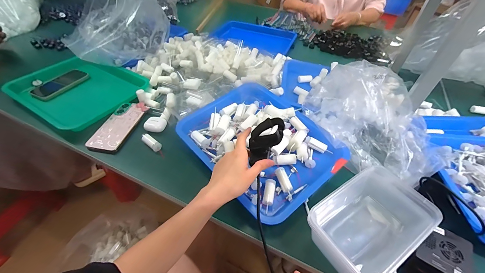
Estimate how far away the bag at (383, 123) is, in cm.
51.1
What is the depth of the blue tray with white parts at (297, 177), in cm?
49.6
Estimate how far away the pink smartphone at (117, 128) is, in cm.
54.0
